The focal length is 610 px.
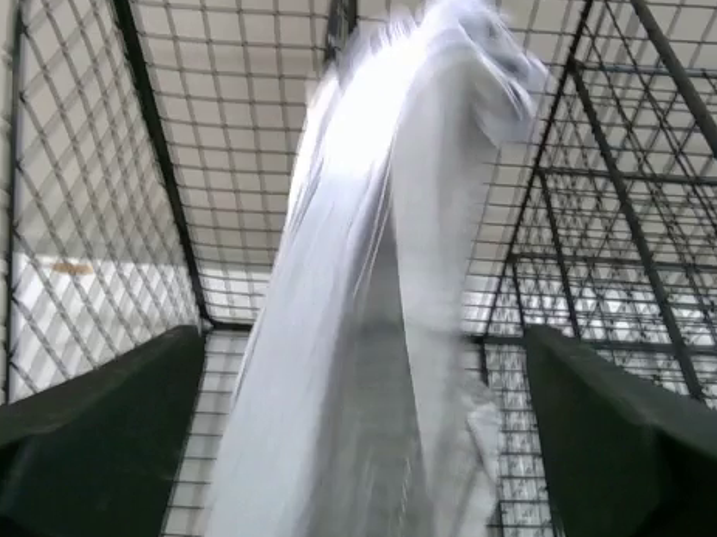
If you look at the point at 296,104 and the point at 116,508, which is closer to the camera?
the point at 116,508

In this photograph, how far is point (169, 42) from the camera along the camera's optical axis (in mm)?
290

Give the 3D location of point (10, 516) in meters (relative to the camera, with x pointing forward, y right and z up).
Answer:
(0.076, -0.043, -0.031)

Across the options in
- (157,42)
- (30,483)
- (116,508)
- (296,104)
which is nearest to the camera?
(30,483)

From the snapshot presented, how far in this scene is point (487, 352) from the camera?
0.387 meters

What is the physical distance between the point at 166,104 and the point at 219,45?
1.73 inches

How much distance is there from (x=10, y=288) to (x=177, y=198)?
0.146m

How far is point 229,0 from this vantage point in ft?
0.914

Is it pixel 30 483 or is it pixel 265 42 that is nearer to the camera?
pixel 30 483

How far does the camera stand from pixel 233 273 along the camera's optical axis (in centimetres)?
41.3

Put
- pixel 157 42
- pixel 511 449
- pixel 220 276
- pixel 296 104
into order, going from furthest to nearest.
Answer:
pixel 220 276 > pixel 511 449 > pixel 296 104 > pixel 157 42

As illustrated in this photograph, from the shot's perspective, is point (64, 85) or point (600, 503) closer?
point (600, 503)

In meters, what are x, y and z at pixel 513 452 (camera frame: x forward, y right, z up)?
(0.342, 0.089, -0.105)

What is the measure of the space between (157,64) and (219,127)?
0.045 metres

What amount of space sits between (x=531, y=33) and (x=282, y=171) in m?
0.155

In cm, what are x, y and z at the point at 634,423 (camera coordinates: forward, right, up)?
(8.2, 3.8, -2.2)

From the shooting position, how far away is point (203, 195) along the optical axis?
36.1cm

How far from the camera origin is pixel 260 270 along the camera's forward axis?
42.4 centimetres

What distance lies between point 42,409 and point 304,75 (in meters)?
0.245

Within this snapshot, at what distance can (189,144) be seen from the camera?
0.334 metres

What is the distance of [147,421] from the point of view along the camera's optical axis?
0.118 metres

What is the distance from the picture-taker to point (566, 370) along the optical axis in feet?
0.366

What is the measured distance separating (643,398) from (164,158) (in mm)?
270
